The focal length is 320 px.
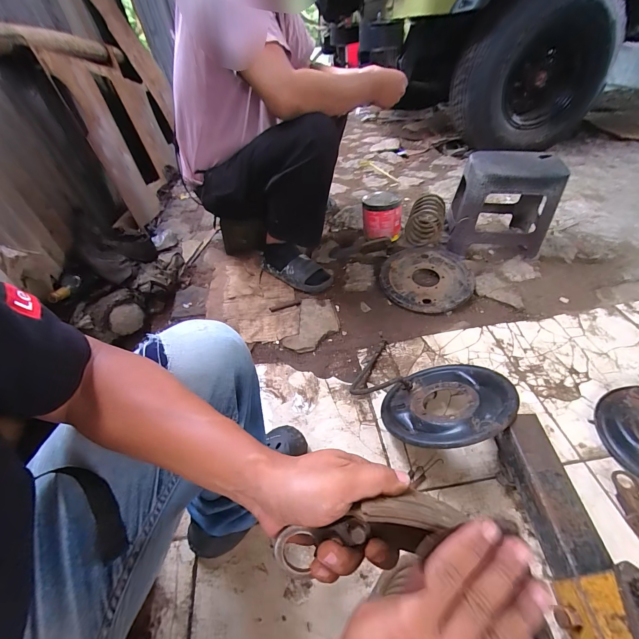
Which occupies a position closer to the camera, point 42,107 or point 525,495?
point 525,495

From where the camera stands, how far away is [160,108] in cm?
174.1

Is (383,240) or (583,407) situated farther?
(383,240)

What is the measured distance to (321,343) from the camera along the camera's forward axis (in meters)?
0.941

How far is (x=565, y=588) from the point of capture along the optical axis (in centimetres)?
42.6

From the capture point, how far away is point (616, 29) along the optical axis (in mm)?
1315

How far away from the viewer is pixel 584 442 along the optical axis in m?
0.691

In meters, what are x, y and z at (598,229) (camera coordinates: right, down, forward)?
(1.070, -0.343, 1.215)

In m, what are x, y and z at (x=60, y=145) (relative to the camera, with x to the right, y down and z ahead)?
(-0.835, -0.562, 1.023)

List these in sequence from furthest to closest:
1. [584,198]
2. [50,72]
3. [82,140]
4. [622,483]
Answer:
[584,198] → [82,140] → [50,72] → [622,483]

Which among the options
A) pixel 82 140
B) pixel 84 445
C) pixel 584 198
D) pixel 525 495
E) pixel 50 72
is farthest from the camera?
pixel 584 198

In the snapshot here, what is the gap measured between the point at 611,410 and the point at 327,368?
2.192 feet

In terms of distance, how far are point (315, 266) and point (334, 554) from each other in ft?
3.243

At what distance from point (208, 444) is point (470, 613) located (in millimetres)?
210

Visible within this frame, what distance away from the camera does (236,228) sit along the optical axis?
112.7 centimetres

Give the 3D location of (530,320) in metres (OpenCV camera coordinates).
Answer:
(0.631, 0.004, 0.947)

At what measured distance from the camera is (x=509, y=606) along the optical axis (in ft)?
0.650

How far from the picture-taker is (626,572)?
402 mm

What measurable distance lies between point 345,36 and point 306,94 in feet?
5.254

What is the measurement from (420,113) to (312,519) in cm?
288.1

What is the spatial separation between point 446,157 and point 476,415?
67.57 inches

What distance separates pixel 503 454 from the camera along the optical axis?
60.7 centimetres

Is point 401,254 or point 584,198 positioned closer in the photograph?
point 401,254
